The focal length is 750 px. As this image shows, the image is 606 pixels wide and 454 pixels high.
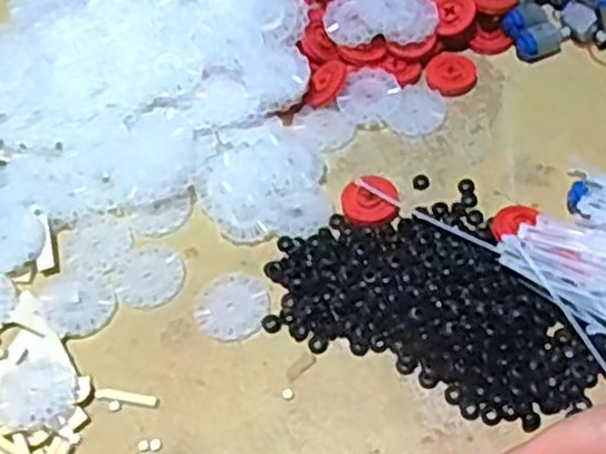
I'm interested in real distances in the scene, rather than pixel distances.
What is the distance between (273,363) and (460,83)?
0.22 metres

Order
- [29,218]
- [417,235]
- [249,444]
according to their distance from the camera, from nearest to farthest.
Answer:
[249,444]
[417,235]
[29,218]

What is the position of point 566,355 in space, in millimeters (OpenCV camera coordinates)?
(131, 64, 362)

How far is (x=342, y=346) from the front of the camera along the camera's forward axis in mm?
386

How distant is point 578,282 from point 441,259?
7.0cm

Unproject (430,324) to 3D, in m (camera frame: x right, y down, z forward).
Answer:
(0.064, 0.049, 0.369)

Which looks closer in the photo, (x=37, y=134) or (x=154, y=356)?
(x=154, y=356)

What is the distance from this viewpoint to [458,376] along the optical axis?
35.9 cm

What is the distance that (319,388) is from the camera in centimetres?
37.6

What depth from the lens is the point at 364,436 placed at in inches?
14.06

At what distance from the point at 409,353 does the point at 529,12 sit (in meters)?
0.26

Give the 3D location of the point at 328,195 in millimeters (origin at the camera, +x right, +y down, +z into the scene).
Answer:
(16, -18, 447)

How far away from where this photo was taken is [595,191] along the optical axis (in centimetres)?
39.8

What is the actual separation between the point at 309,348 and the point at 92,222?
0.16 meters

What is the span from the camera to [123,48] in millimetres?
476

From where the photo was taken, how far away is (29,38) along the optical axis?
1.659 ft

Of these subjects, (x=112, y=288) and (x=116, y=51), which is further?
(x=116, y=51)

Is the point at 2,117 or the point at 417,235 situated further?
the point at 2,117

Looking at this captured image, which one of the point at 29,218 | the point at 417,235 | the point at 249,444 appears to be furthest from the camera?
the point at 29,218

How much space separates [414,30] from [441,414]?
25.0cm

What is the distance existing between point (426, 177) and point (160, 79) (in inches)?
6.81

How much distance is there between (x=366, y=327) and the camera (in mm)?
382

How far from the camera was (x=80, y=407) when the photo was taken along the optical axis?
0.39 m
